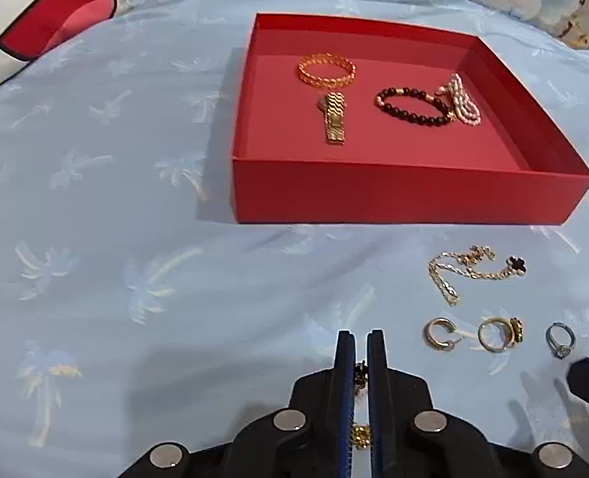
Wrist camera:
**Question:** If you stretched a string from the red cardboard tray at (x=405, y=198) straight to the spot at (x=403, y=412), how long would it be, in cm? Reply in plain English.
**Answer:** distance from the red cardboard tray at (x=405, y=198) to the spot at (x=403, y=412) is roughly 17cm

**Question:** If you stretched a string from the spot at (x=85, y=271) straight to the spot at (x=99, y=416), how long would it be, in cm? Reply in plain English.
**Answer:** distance from the spot at (x=85, y=271) to the spot at (x=99, y=416) is roughly 9cm

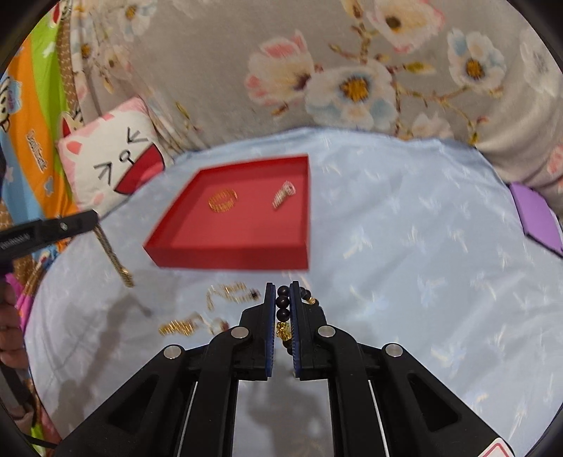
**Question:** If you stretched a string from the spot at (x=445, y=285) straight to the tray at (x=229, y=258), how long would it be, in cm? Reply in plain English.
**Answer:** distance from the spot at (x=445, y=285) to the tray at (x=229, y=258) is roughly 28cm

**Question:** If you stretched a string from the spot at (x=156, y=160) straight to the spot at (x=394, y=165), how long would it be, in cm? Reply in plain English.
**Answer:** distance from the spot at (x=156, y=160) to the spot at (x=394, y=165) is roughly 65cm

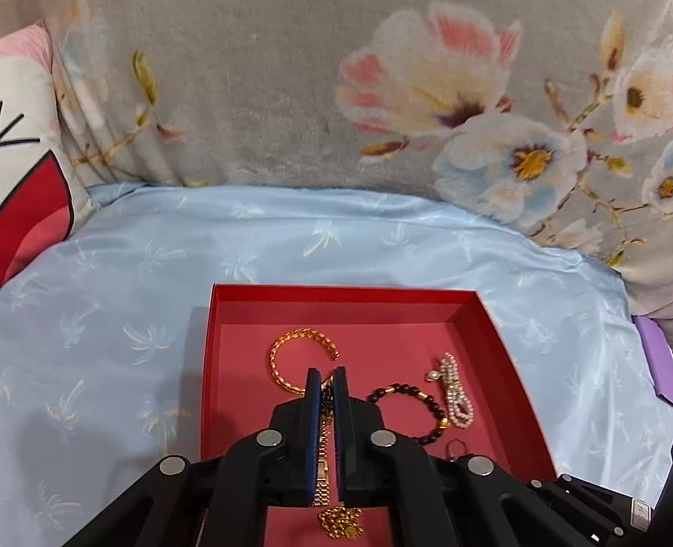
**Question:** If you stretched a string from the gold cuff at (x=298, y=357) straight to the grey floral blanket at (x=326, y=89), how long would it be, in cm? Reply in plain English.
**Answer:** distance from the gold cuff at (x=298, y=357) to the grey floral blanket at (x=326, y=89) is roughly 27cm

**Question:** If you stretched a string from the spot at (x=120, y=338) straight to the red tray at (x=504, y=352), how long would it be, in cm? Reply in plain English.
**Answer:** distance from the spot at (x=120, y=338) to the red tray at (x=504, y=352) is roughly 34cm

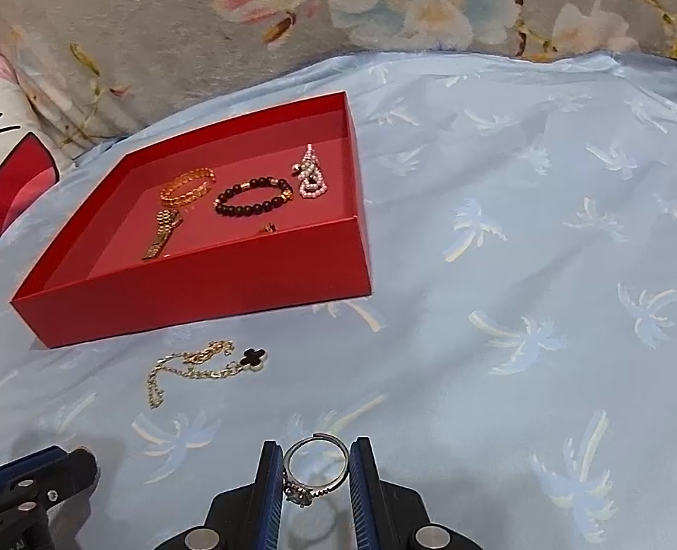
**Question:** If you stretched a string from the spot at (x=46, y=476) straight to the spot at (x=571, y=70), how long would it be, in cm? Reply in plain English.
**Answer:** distance from the spot at (x=46, y=476) to the spot at (x=571, y=70) is roughly 60cm

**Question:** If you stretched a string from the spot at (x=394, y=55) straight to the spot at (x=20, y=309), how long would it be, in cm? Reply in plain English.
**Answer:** distance from the spot at (x=394, y=55) to the spot at (x=20, y=309) is roughly 49cm

